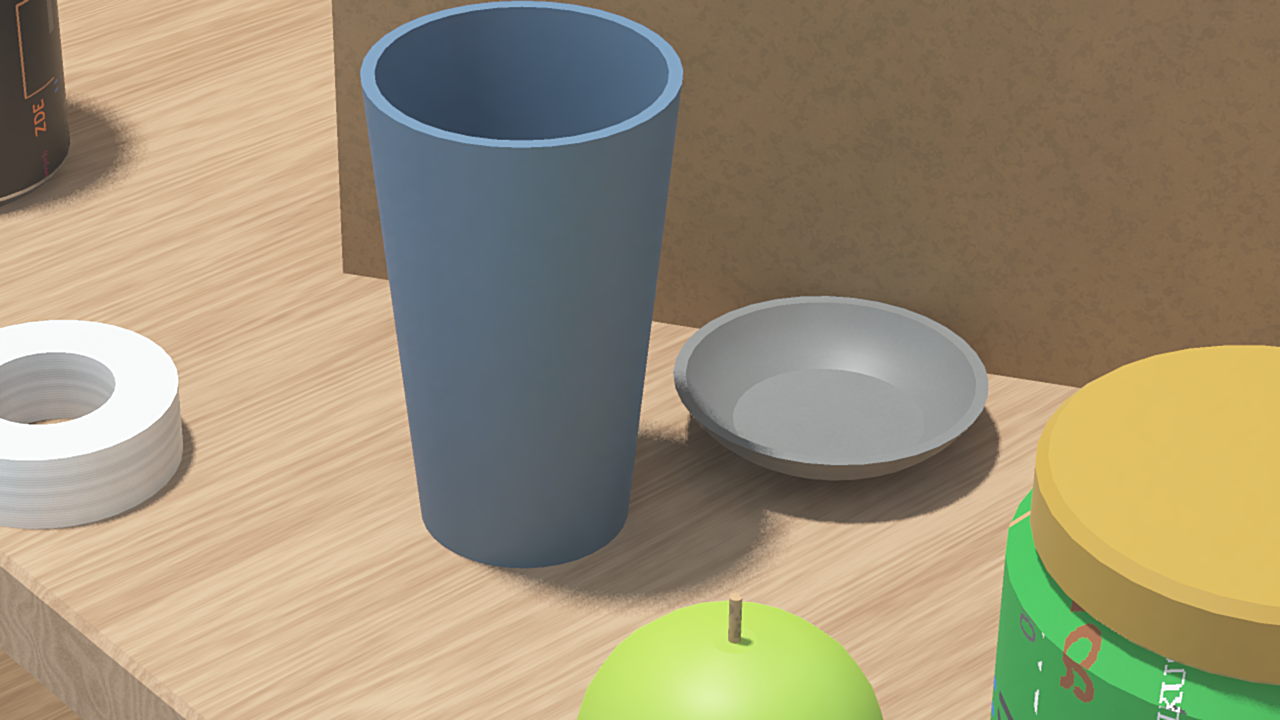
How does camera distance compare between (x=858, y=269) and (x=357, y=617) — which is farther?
(x=858, y=269)

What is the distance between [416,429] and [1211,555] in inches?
10.14

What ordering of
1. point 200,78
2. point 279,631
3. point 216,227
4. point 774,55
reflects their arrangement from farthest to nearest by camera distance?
point 200,78 → point 216,227 → point 774,55 → point 279,631

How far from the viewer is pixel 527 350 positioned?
26.98 inches

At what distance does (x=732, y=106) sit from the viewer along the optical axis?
0.776 meters

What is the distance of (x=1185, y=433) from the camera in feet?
1.741

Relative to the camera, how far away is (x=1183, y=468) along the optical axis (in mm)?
522

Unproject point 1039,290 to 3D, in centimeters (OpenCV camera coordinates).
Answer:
(9.7, -1.7, 77.9)

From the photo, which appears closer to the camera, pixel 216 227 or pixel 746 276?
pixel 746 276

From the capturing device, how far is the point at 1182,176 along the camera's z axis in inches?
29.65

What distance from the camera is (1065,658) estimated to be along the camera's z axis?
0.512 metres

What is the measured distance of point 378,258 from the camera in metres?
0.827

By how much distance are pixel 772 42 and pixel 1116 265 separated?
0.099 meters

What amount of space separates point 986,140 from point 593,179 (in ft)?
0.446

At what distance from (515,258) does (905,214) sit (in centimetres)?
14.2

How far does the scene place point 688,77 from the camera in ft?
2.543

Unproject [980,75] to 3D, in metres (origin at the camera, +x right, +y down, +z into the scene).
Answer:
(0.080, -0.067, 0.754)
